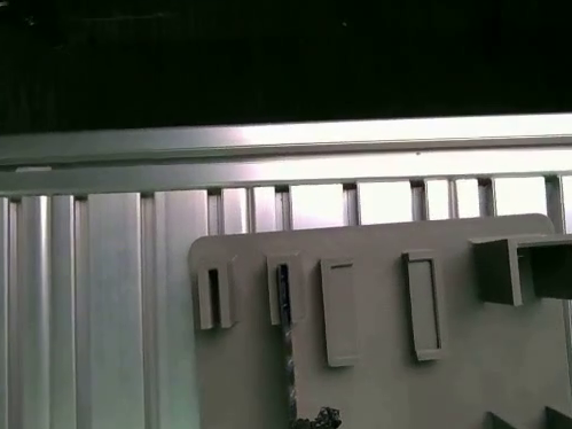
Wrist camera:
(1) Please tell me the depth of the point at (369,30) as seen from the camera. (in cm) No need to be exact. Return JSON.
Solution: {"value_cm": 111}
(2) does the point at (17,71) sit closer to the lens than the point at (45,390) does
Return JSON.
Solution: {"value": false}
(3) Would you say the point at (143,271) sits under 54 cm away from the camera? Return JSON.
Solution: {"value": true}
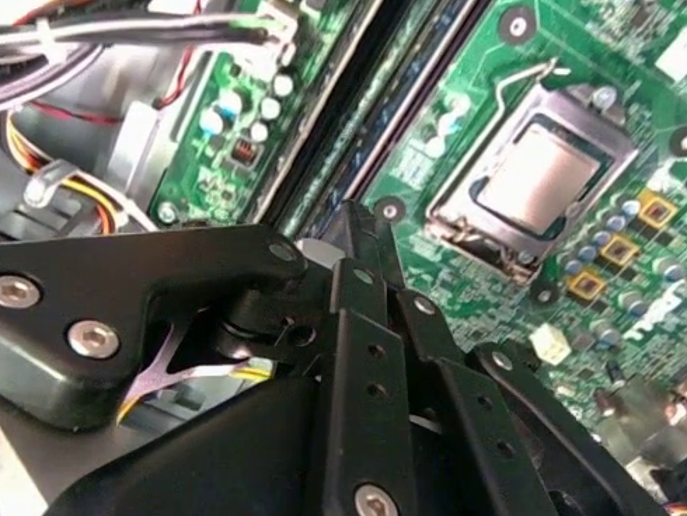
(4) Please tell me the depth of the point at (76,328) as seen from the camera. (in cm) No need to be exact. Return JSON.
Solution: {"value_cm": 7}
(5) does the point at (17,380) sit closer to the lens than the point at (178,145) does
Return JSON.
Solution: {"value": true}
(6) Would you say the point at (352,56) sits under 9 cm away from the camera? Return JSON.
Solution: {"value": false}
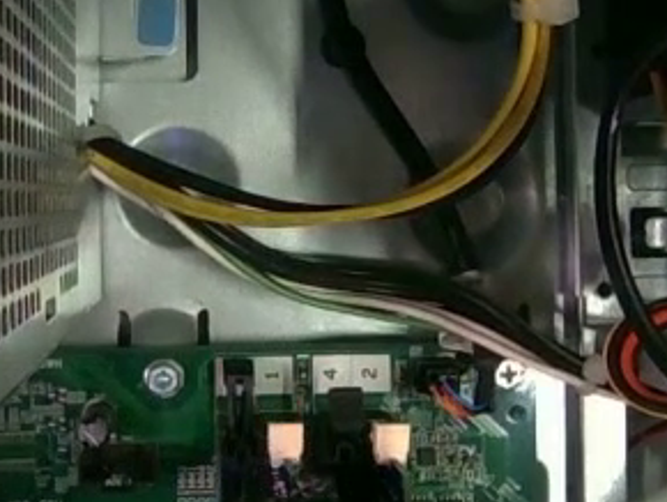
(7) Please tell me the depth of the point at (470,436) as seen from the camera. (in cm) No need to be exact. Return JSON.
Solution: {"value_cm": 20}
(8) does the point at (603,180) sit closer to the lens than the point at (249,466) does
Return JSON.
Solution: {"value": true}
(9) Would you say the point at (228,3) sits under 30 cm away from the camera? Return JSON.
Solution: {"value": true}
